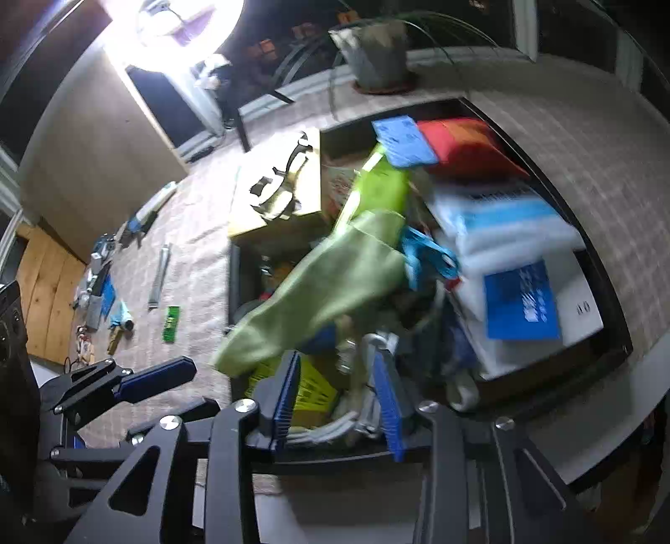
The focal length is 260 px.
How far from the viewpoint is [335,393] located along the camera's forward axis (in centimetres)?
17.7

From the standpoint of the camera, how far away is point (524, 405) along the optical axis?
125 mm

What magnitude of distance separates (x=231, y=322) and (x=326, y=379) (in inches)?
3.65

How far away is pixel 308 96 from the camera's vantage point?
44.6 cm

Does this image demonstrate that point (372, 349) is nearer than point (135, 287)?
Yes

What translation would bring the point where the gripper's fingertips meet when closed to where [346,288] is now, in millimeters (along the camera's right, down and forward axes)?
(6, -36, 29)

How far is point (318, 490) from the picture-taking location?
0.173 meters

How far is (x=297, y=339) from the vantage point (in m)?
0.165

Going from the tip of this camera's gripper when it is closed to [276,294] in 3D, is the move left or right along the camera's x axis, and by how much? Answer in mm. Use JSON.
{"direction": "left", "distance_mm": 41}

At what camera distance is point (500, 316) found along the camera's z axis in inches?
5.52

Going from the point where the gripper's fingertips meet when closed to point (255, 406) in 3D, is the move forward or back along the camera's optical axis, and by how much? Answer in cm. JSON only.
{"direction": "back", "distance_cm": 5.4}

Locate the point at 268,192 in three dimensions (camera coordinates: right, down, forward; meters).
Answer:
(-0.055, -0.079, 0.198)

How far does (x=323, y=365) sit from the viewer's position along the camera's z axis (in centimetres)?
18.4

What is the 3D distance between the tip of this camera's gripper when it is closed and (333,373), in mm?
56

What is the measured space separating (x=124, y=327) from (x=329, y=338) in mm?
372

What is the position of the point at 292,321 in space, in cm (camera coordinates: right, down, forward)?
(-2.7, 2.1, 16.4)

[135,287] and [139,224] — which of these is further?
[139,224]

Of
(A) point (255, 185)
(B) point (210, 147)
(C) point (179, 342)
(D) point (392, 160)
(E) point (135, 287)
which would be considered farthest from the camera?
(B) point (210, 147)

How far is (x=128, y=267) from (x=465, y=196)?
588 mm

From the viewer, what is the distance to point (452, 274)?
5.59 inches

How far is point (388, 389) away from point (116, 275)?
0.618 metres

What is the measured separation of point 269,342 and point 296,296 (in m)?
0.035

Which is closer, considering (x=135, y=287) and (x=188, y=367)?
(x=188, y=367)

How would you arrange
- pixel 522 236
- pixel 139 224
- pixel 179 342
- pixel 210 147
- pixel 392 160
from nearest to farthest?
pixel 522 236 < pixel 392 160 < pixel 179 342 < pixel 139 224 < pixel 210 147

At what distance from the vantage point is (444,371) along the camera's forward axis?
152 millimetres

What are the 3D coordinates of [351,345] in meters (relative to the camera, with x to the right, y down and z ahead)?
(0.010, 0.036, 0.161)

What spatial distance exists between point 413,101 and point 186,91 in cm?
46.8
